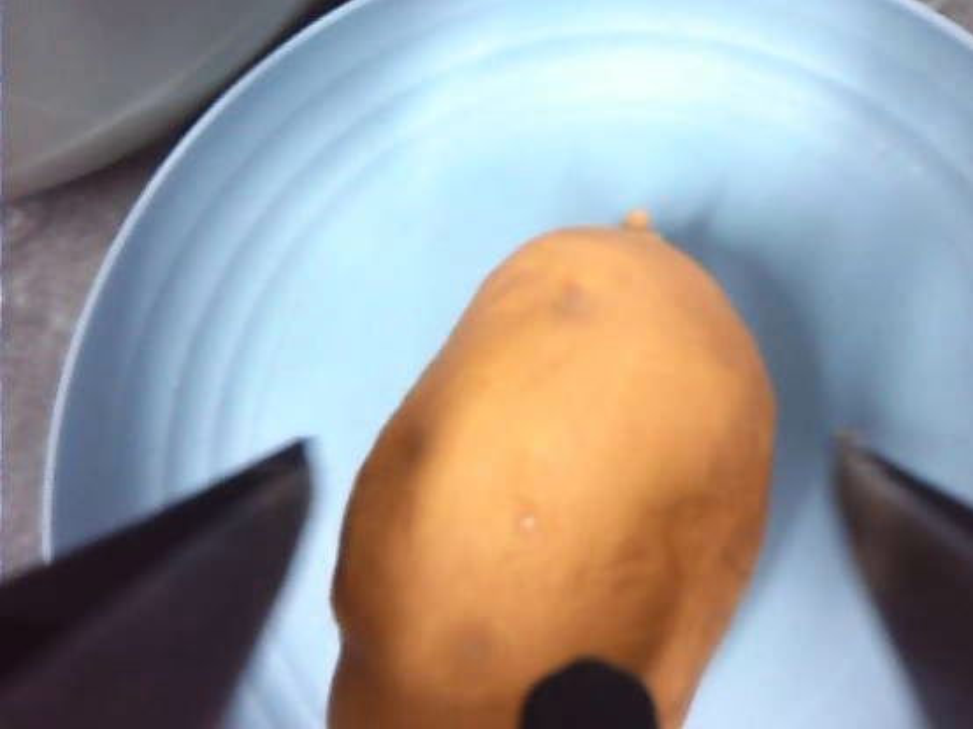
<question>Before approaching the plate near (x=907, y=220), how far must I move horizontally and vertically to be lined up (mm)?</question>
<answer>right: 64, up: 32</answer>
<question>Give the along-axis distance from the fingertip plane to the plate near (x=907, y=220). Report lengths in mm. Leave out the unit.</question>
<answer>33</answer>
<question>What about the orange-brown potato, within 20 millimeters of the jaw tips?</question>
<answer>Nope.</answer>
